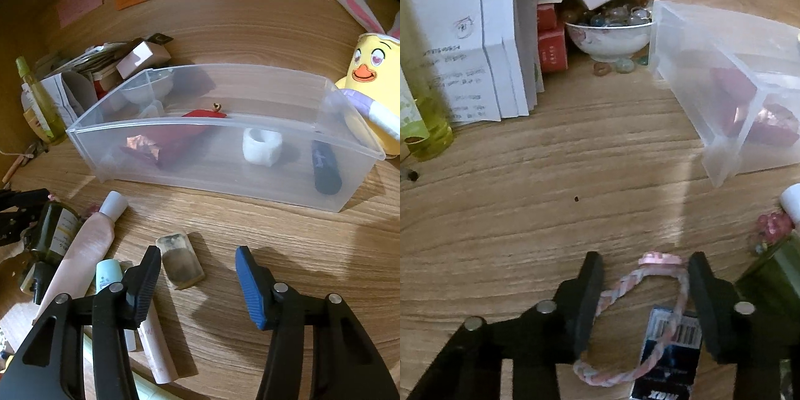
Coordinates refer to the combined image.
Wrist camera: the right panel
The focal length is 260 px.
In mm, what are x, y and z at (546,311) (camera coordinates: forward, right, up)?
(77, -19, -36)

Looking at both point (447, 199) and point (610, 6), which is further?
point (610, 6)

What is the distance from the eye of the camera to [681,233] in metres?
0.139

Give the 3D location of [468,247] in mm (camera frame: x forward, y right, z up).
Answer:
(143, -83, -29)

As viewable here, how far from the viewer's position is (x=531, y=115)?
207 millimetres

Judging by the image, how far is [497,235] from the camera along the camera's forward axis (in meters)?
0.147

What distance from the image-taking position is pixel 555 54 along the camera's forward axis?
208mm

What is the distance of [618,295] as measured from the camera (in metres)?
0.122

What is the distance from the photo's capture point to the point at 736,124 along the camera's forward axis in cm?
11.7

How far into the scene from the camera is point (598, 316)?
11.8 cm

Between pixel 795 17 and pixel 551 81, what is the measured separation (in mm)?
405

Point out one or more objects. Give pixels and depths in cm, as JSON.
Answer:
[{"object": "tabletop", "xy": [564, 184], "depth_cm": 16.3}, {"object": "dark barcoded tag", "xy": [668, 363], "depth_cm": 9.4}]

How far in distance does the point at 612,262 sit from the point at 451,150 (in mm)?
167

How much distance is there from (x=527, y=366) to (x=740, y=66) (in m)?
0.149

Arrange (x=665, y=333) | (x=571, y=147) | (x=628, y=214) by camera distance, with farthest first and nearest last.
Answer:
(x=571, y=147) → (x=628, y=214) → (x=665, y=333)

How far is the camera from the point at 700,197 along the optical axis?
0.496ft

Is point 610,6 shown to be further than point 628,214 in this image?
Yes

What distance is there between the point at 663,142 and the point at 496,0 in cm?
15.9
